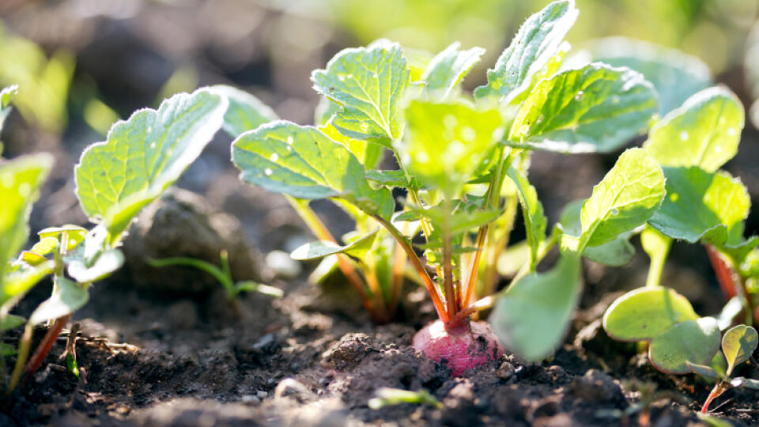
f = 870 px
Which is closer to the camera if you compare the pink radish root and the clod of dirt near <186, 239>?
the pink radish root
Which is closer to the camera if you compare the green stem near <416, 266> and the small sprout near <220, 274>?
the green stem
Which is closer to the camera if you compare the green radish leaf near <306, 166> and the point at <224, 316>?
the green radish leaf near <306, 166>
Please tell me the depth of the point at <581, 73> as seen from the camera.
about 225 mm
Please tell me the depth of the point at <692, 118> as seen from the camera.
about 252 mm
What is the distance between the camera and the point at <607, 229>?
about 227 mm
